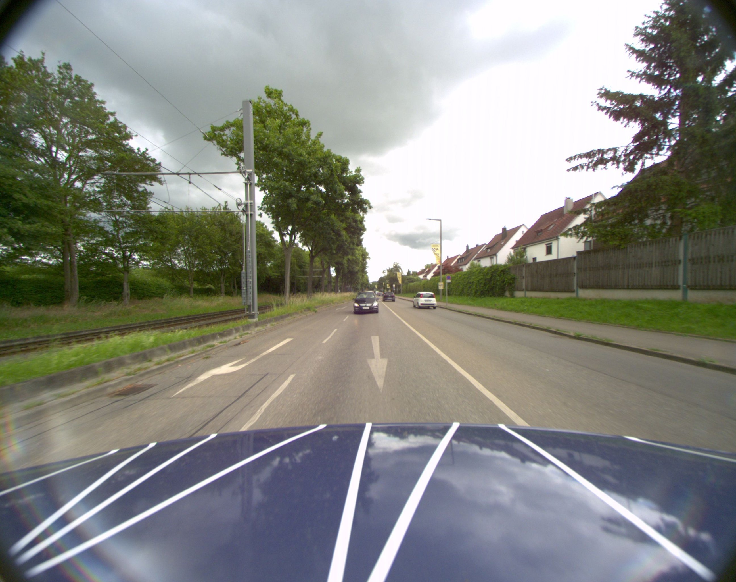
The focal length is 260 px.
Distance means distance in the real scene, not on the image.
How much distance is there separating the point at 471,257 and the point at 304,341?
59797 mm

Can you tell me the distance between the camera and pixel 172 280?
27103 millimetres

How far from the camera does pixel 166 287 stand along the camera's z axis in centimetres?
2561

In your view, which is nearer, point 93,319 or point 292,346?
point 292,346

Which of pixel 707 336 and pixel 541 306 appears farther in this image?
pixel 541 306

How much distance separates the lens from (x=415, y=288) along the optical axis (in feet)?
220

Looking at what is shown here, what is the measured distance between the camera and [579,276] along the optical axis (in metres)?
14.5

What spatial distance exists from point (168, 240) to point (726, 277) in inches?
1241

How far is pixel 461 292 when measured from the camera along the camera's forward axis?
31634mm

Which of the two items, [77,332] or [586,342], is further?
[77,332]

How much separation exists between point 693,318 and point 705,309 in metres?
0.52

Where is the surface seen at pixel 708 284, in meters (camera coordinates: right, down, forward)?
(11.76, -0.33, 8.97)

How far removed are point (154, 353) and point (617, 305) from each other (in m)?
17.7

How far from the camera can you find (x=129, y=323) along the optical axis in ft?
51.1

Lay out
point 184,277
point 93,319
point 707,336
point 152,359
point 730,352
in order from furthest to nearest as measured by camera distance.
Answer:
point 184,277 > point 93,319 > point 707,336 > point 730,352 > point 152,359

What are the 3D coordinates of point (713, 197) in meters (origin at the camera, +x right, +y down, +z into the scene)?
(15.26, -4.25, 11.45)

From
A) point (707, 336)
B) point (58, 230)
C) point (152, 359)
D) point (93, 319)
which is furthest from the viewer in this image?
point (93, 319)

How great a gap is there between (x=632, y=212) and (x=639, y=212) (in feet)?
1.30

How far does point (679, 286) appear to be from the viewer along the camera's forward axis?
987 cm

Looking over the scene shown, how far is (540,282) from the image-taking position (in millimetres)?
17882

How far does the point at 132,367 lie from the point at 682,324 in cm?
1507

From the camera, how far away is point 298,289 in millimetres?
76381

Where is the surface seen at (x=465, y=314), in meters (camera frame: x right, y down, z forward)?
(6.82, 1.48, 18.33)
